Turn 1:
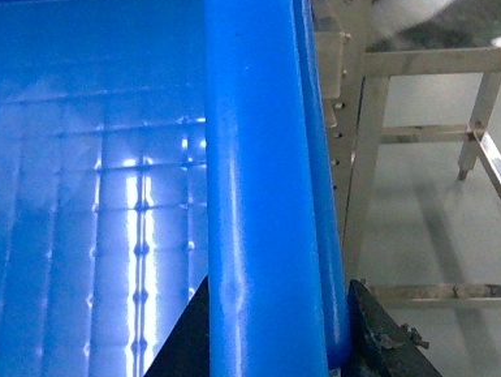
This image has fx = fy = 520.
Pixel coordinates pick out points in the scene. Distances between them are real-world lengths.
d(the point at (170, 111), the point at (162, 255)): 7.4 cm
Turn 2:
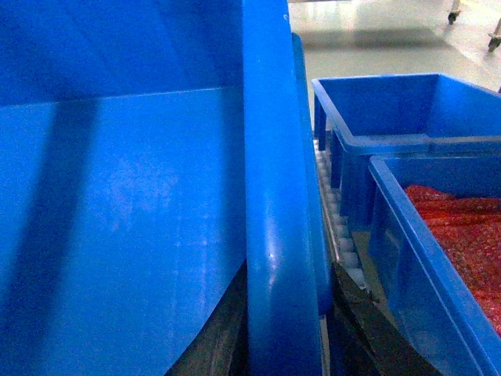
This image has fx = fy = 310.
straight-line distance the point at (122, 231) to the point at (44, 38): 16.9 cm
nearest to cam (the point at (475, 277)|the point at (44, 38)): the point at (44, 38)
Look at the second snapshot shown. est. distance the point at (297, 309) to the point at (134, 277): 19.4 cm
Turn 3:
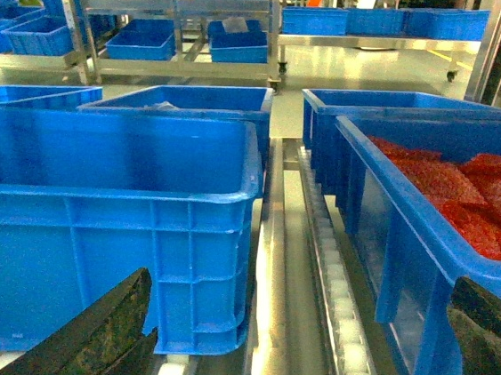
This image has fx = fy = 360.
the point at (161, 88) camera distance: 106.6 cm
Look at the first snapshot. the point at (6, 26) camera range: 28.1 cm
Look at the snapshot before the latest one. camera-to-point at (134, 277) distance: 23.2 cm
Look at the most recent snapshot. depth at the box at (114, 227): 27.5 cm
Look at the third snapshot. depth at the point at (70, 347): 7.0 cm
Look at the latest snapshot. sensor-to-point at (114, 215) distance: 27.4 cm
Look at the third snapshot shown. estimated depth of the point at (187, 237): 28.2 cm
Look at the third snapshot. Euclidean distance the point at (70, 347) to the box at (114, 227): 21.5 cm
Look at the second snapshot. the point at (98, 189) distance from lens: 26.5 cm
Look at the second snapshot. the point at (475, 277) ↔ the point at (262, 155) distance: 36.5 cm
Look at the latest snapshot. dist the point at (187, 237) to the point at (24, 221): 12.2 cm
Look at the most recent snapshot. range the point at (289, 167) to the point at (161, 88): 44.5 cm
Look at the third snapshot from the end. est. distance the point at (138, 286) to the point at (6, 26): 16.6 cm
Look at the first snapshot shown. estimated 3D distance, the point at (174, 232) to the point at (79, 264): 4.5 cm
